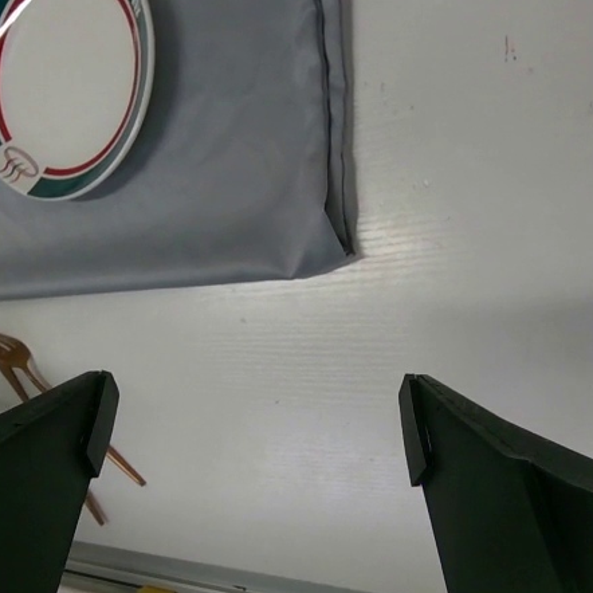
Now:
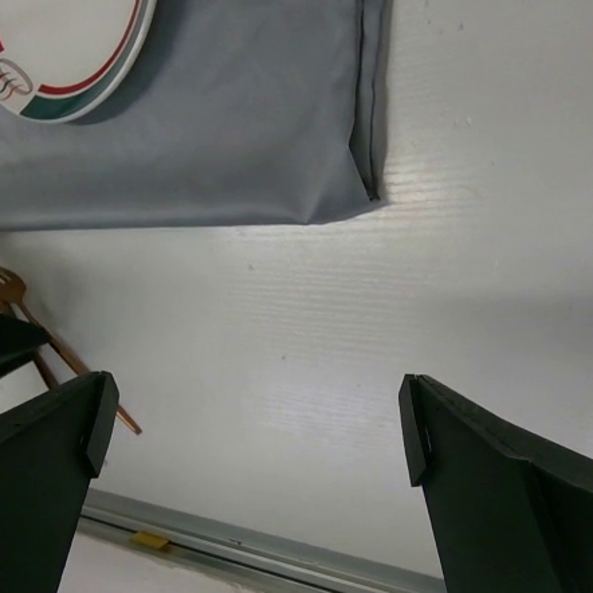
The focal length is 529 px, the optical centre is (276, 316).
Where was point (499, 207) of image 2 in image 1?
[459, 255]
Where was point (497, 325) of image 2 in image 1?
[467, 359]
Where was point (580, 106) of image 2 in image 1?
[517, 167]
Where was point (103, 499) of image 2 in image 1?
[108, 555]
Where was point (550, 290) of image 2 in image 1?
[510, 324]
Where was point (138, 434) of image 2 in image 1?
[142, 485]
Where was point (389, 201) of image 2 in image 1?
[363, 255]
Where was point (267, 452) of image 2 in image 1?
[267, 494]
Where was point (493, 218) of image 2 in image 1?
[454, 264]
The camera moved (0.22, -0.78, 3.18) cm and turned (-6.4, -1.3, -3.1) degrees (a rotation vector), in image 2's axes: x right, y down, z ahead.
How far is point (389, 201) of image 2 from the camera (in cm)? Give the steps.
In image 1: (363, 255)
Lens distortion: small
Without the rotation = (363, 255) rotated by (6.4, 1.3, 3.1) degrees = (382, 199)
Disparity in x = 382 − 389 = -7 px, too small to triangulate
Depth by eye ≈ 29.6 cm
